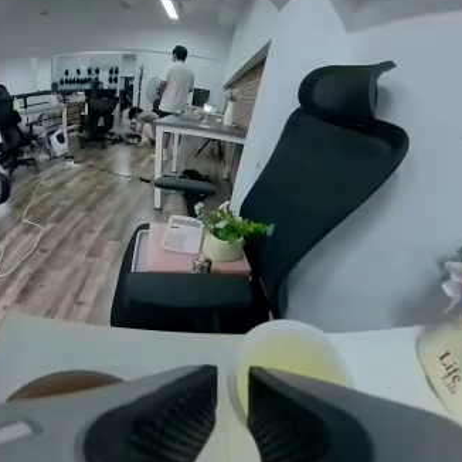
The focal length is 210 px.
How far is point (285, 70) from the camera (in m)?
0.623
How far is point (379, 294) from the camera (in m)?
0.421
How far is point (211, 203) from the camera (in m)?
2.162
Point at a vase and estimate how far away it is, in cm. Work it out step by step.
Pixel: (221, 251)
Edges: (202, 245), (243, 252)
Size in pixels = √((243 − 202)² + (252 − 245)²) = 42 px
True size ≈ 12.9 cm
Distance from the camera = focal length × true size / size in pixels = 210 × 12.9 / 42 = 64.5 cm
